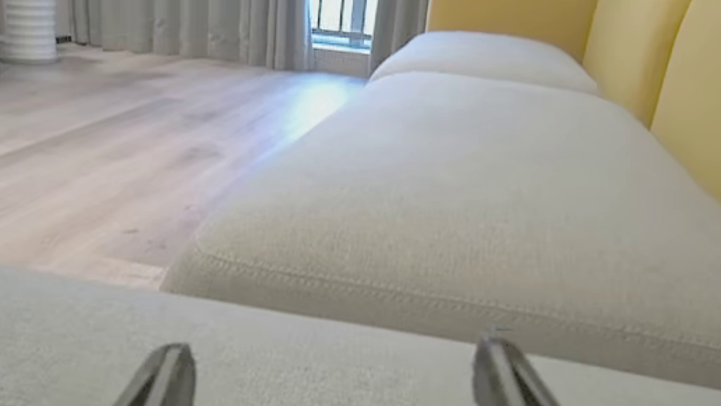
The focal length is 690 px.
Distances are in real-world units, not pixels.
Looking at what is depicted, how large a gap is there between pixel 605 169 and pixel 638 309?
360 millimetres

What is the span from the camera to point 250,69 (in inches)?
146.20

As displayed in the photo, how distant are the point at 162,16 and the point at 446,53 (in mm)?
2464

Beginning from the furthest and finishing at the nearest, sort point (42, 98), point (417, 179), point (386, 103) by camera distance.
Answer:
1. point (42, 98)
2. point (386, 103)
3. point (417, 179)

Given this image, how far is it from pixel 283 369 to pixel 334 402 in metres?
0.04

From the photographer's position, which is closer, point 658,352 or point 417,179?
point 658,352

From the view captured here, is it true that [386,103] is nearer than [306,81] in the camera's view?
Yes

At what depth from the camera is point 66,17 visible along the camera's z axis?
13.098 ft

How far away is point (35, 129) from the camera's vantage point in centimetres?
220.0

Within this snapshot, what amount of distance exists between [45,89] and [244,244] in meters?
2.50

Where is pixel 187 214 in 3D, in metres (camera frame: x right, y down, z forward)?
(-0.405, 0.026, 1.601)

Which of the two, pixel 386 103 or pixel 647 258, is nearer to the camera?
pixel 647 258

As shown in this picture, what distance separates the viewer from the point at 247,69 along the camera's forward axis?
3705 millimetres

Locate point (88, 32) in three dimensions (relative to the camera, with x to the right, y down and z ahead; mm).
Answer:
(-1542, -956, 3978)

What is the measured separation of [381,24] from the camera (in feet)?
12.28

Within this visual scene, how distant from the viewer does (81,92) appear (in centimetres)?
276.7

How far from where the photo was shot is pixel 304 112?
282.5cm

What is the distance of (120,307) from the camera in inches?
14.70

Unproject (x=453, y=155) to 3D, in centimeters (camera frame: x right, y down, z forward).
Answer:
(10.7, -5.3, 82.0)

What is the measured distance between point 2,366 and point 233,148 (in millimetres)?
1954

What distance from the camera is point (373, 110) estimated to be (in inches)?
42.23

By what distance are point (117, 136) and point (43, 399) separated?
205.8 centimetres

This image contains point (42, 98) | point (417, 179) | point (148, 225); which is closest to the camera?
point (417, 179)
